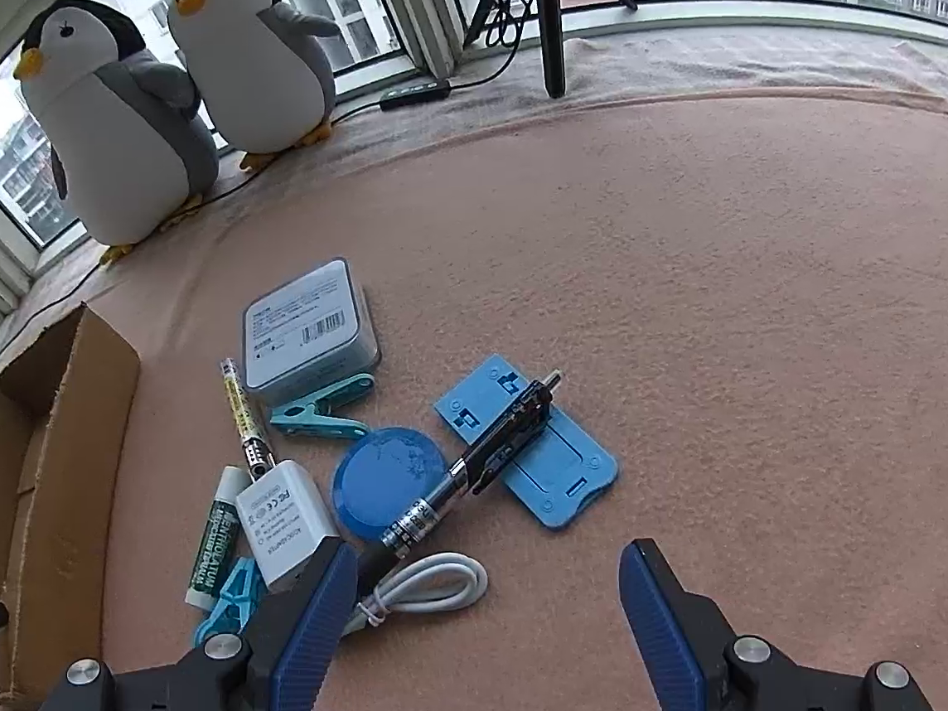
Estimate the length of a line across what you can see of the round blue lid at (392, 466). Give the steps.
Actual size ~ 5.0 cm
Edge pixels: (336, 519), (427, 435)
Size in the image = sqrt((427 - 336)**2 + (519 - 435)**2) = 124 px
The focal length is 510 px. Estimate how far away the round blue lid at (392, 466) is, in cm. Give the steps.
Distance = focal length * actual size / size in the image = 510 * 5.0 / 124 = 20.6 cm
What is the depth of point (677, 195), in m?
0.261
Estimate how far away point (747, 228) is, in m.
0.237
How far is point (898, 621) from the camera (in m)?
0.130
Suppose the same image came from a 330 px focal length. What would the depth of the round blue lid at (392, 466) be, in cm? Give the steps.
Distance = focal length * actual size / size in the image = 330 * 5.0 / 124 = 13.3 cm
